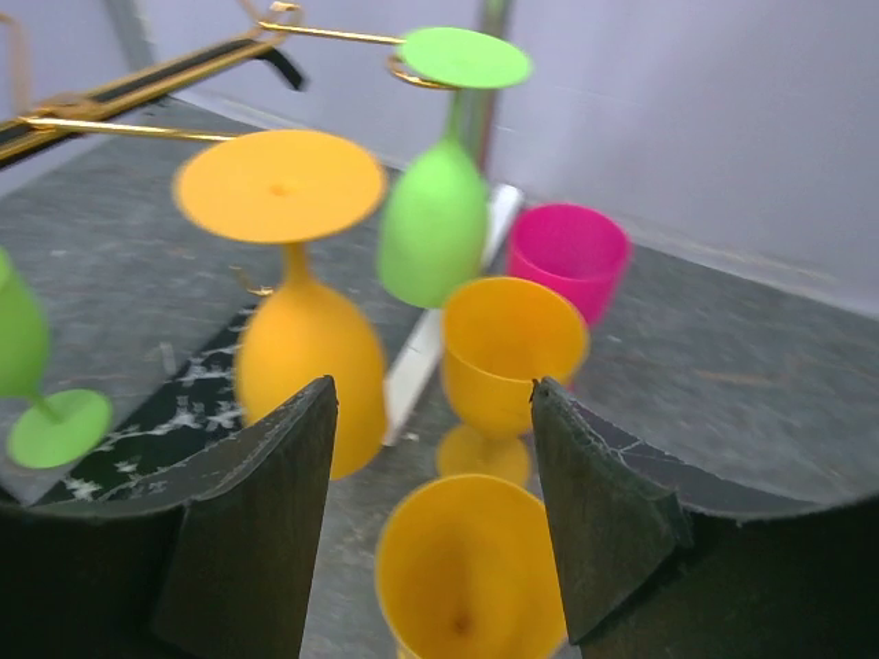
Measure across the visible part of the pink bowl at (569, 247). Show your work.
Real size: about 8.5 cm
Opposite edges: (517, 219), (618, 283)
Size in pixels = sqrt((618 - 517)^2 + (283 - 219)^2) = 120 px
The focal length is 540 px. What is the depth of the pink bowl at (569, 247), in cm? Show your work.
Depth = focal length * real size / size in pixels = 540 * 8.5 / 120 = 38.2 cm
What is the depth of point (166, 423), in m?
0.43
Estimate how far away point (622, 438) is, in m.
0.10
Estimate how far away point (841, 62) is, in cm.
44.3
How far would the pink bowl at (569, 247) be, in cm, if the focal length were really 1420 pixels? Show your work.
Depth = focal length * real size / size in pixels = 1420 * 8.5 / 120 = 100.6 cm
